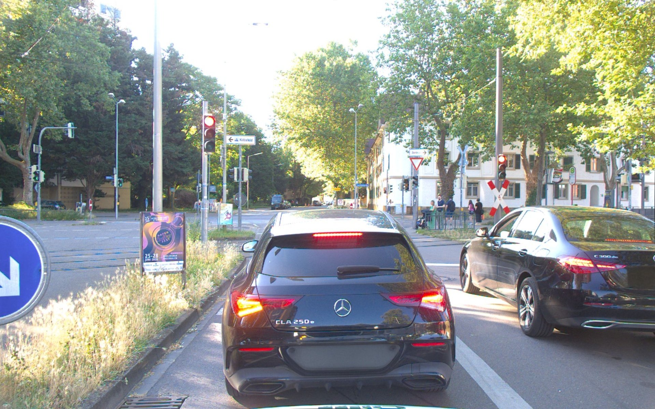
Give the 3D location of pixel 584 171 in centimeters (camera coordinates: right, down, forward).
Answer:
(2824, -318, 6178)

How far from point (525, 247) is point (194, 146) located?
63849 millimetres

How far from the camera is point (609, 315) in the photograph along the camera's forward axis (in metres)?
5.27

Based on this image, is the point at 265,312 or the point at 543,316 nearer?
the point at 265,312

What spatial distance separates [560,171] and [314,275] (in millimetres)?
62332

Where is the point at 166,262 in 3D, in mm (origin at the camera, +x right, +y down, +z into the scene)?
(-2477, 875, 8216)

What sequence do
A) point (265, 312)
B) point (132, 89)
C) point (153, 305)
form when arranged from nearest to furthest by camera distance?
point (265, 312), point (153, 305), point (132, 89)

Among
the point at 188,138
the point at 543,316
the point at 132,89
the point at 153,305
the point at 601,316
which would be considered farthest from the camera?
the point at 188,138

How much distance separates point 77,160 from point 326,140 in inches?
1079

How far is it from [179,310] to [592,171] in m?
63.6

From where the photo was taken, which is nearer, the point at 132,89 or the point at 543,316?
the point at 543,316

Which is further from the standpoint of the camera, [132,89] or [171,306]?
[132,89]

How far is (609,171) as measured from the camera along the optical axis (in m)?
62.9

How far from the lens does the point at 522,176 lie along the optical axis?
5926 cm

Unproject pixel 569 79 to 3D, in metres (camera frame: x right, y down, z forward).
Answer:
(14.10, -6.92, 32.87)

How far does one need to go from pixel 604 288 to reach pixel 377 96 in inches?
1576

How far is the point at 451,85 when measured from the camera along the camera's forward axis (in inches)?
1750

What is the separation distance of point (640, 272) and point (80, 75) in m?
44.9

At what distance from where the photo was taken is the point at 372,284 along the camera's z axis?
3659 millimetres

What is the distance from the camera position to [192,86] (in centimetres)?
6176

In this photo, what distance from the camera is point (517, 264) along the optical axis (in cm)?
667

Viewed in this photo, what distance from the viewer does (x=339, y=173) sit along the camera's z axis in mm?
63015

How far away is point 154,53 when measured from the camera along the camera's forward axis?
8.22 meters
